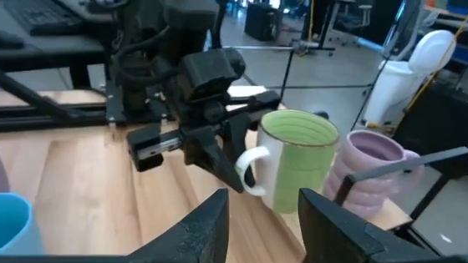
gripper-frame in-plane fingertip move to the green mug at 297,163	right: 4 centimeters / down: 5 centimeters
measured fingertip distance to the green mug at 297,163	16 centimeters
